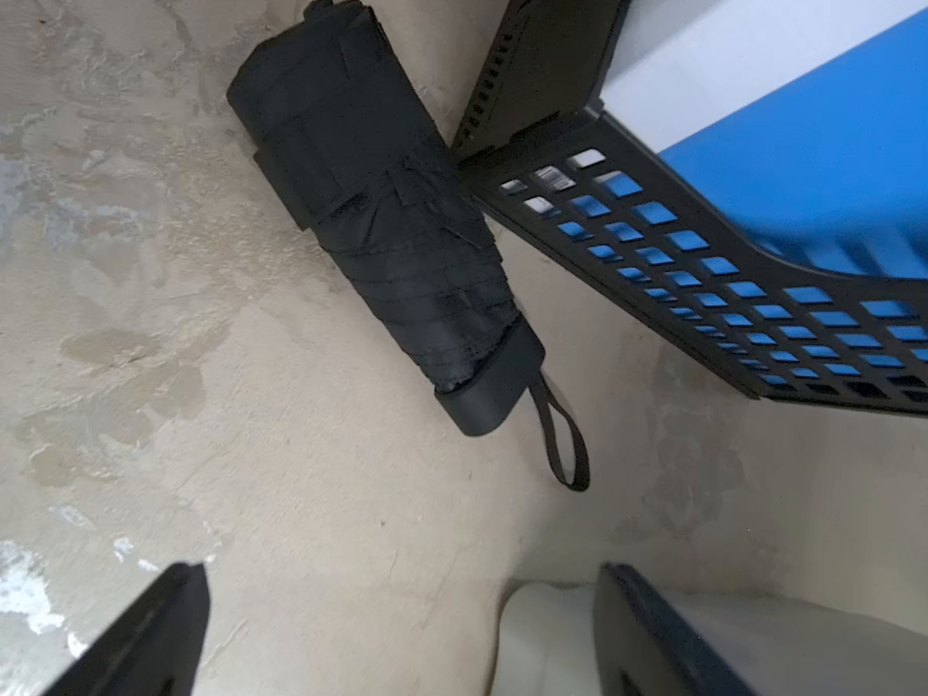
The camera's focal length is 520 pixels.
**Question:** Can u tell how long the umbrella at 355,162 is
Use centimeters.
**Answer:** 15.6 centimeters, roughly.

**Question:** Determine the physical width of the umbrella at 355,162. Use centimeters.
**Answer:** About 5.6 centimeters, judging by the image.

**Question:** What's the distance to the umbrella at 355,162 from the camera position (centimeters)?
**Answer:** It's 17.7 centimeters away.

